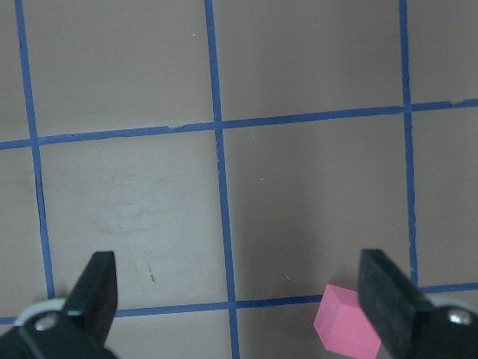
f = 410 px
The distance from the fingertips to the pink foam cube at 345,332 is 0.385 metres.
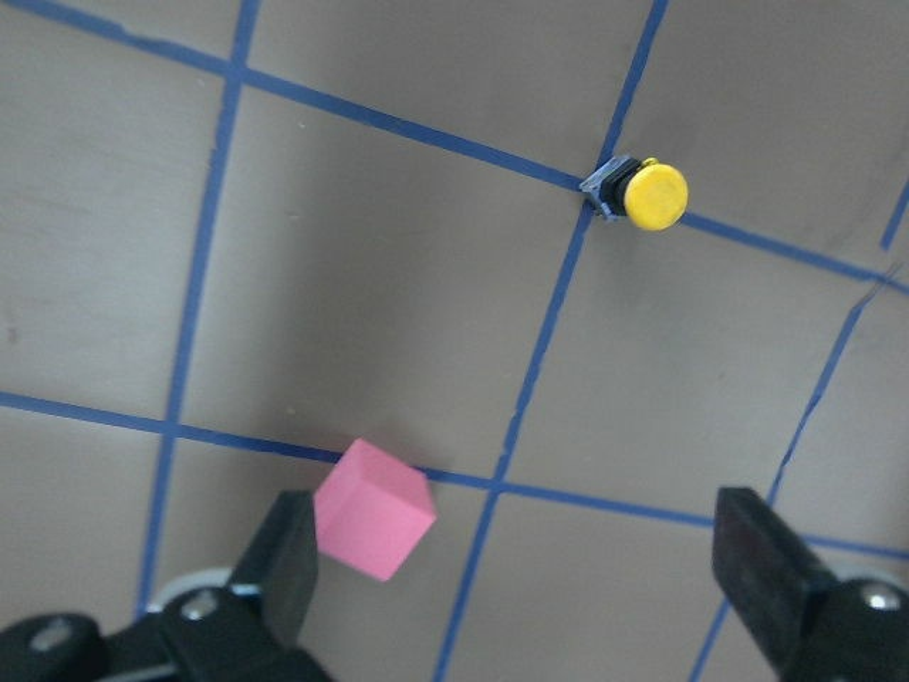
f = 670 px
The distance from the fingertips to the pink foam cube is 0.293 metres.
